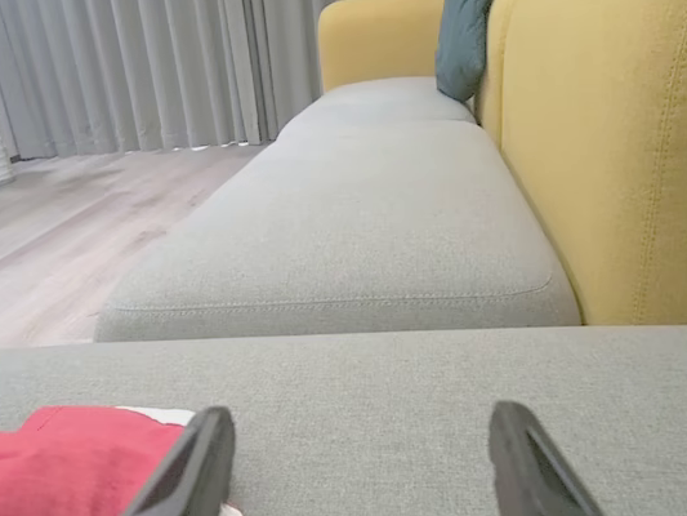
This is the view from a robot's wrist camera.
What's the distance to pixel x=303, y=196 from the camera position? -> Approximately 976 mm.
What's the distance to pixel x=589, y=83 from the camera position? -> Approximately 735 mm.
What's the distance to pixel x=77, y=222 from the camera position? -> Approximately 2523 mm.
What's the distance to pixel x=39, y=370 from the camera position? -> Approximately 498 mm.
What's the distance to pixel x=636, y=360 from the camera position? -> Approximately 423 mm.
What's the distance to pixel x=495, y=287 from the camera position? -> Approximately 686 mm.
